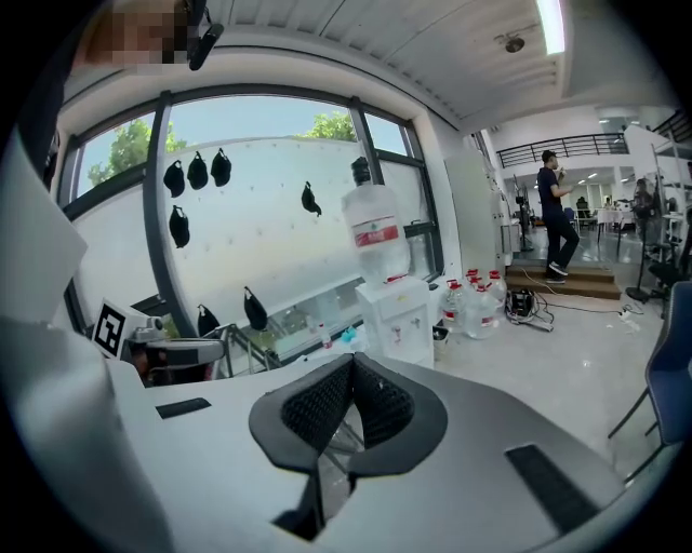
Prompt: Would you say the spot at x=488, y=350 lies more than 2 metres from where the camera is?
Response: nope

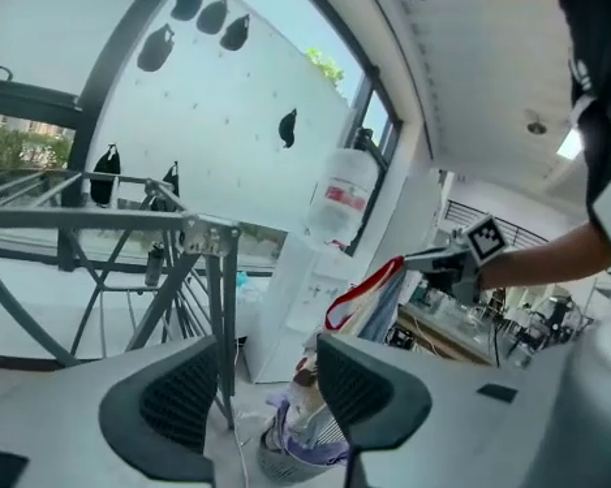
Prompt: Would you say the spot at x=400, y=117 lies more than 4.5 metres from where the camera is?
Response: nope

